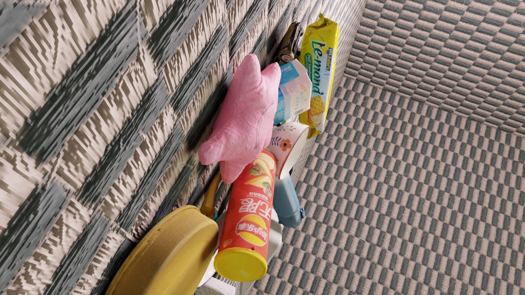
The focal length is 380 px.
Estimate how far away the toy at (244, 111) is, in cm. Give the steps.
Opposite edges: (276, 62), (221, 179)
Actual size across the view: about 18.6 cm
Apparent size = sqrt((276 - 221)^2 + (179 - 62)^2) = 129 px
Distance from the camera = focal length * actual size / apparent size = 380 * 18.6 / 129 = 54.8 cm
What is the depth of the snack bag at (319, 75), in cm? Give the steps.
Opposite edges: (325, 17), (307, 138)
Actual size across the view: about 26.0 cm
Apparent size = sqrt((325 - 307)^2 + (138 - 17)^2) = 122 px
Distance from the camera = focal length * actual size / apparent size = 380 * 26.0 / 122 = 81.0 cm
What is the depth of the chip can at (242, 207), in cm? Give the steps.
Opposite edges: (263, 150), (251, 281)
Actual size across the view: about 20.2 cm
Apparent size = sqrt((263 - 251)^2 + (281 - 150)^2) = 132 px
Distance from the camera = focal length * actual size / apparent size = 380 * 20.2 / 132 = 58.2 cm
